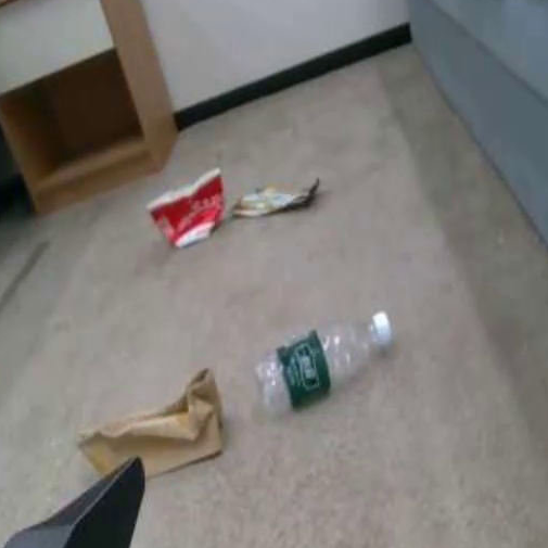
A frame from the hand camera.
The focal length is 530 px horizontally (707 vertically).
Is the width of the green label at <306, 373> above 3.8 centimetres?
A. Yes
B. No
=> A
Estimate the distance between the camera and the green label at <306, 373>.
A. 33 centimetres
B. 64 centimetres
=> B
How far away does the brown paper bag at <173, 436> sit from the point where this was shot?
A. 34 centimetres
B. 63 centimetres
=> B
